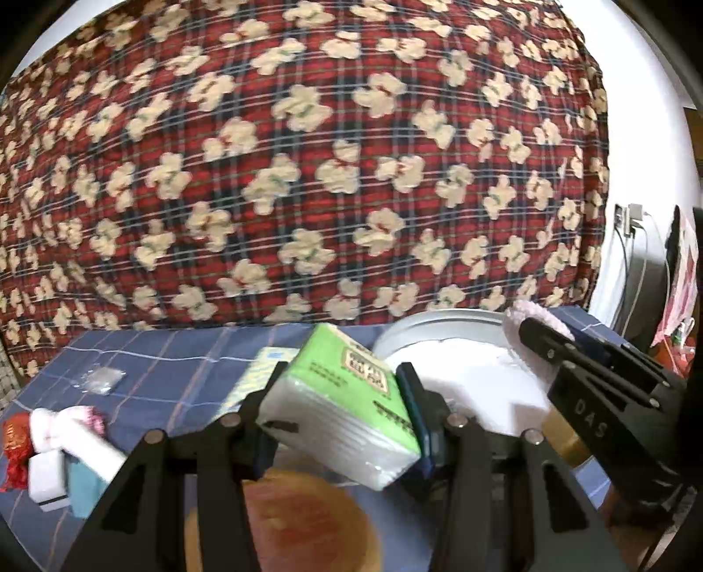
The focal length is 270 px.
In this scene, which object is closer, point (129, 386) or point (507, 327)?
point (507, 327)

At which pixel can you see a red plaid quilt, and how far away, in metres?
(308,154), 0.319 metres

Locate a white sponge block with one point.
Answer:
[46,482]

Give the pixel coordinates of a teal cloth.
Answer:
(86, 489)

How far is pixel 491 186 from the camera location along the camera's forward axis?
388 millimetres

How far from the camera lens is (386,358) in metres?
0.314

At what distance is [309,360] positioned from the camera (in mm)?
82

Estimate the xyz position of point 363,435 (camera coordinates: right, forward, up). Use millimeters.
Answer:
(6, 70, -38)

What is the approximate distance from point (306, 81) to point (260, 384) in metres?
0.376

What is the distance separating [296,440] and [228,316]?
1.243 feet

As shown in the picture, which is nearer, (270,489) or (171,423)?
(270,489)

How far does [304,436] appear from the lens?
72 mm

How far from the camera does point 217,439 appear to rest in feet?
0.217

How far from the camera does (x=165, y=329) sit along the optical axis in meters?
0.401

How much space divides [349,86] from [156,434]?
407 mm

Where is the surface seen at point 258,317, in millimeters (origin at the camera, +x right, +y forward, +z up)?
(-138, 418, -26)

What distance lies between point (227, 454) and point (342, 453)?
1.34 inches

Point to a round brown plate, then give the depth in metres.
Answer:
[303,524], 0.107 metres

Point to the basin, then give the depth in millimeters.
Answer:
[440,321], 350 millimeters

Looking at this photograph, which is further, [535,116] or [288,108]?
[535,116]

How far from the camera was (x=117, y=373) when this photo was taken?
10.28 inches

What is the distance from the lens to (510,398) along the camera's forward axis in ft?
0.844
